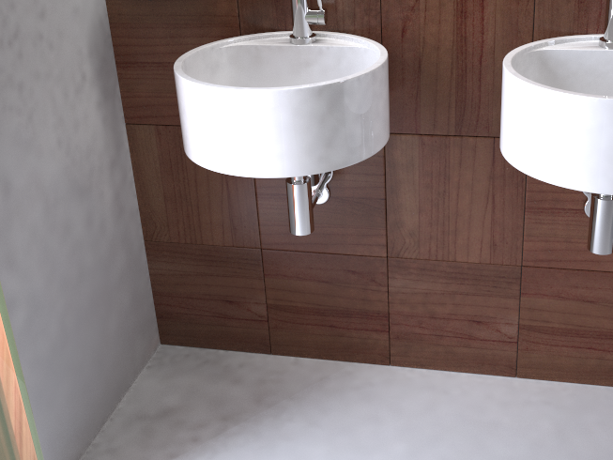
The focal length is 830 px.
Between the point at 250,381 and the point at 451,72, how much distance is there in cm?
93

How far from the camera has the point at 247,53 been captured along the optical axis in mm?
1756

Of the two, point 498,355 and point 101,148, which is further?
point 498,355

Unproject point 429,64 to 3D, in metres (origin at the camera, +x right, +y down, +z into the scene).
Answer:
(0.26, -0.35, 1.75)

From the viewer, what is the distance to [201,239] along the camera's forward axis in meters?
2.11

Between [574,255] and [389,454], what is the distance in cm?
61

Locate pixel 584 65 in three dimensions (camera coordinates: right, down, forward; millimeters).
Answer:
(543, -322, 1588)

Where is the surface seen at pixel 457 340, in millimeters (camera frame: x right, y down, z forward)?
(372, 271, 2053)

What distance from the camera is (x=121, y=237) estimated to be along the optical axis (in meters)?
2.03

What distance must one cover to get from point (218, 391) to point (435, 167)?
0.78m

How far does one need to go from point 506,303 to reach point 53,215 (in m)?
1.04

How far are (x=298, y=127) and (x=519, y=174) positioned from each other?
1.98 ft

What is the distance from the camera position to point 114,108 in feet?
6.40

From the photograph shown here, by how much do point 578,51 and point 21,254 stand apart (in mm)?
1150

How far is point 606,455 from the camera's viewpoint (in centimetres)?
181

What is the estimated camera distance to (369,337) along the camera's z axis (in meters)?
2.12

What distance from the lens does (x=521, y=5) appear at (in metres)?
1.64

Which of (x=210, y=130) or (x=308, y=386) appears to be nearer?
(x=210, y=130)

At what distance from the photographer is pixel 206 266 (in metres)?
2.14

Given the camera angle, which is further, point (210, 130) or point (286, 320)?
point (286, 320)

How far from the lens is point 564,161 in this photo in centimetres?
137

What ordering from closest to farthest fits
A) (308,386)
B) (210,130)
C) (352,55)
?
(210,130), (352,55), (308,386)

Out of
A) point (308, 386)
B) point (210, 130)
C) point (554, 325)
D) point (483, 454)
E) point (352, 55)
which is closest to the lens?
point (210, 130)
